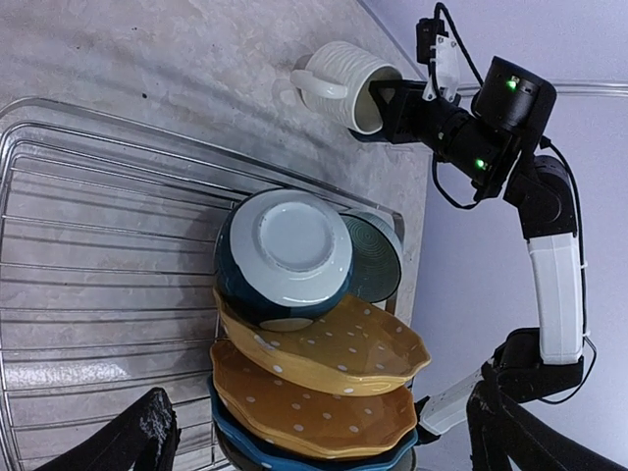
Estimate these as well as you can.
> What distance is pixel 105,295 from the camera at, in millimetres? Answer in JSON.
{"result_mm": 241}
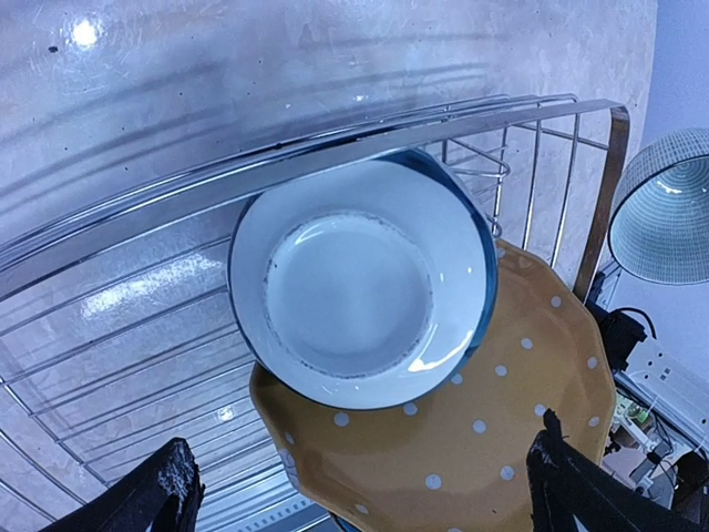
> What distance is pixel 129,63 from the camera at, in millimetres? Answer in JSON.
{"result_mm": 145}
